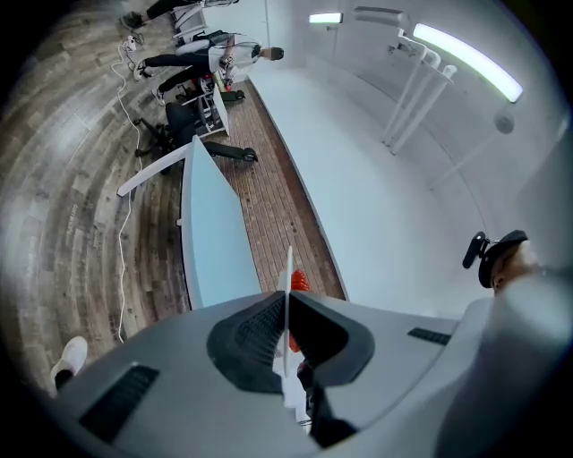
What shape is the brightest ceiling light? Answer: It is a long, narrow bar with rounded ends.
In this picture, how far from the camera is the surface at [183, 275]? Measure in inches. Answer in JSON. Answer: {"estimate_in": 43.2}
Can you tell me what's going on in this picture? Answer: A sideways fisheye view from a gripper shows a bright room with white walls, wood-look flooring, pale tables, a cable on the floor and a few people.
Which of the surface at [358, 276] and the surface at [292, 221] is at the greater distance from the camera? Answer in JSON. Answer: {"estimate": "surface at [292, 221]"}
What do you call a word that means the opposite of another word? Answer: An antonym
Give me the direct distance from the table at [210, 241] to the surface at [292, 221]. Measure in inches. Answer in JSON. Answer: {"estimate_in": 32.9}
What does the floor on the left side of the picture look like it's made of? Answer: Wood or wood-look planks
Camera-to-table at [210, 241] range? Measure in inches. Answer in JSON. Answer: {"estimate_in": 21.5}
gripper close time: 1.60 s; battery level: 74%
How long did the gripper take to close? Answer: 1.60 s
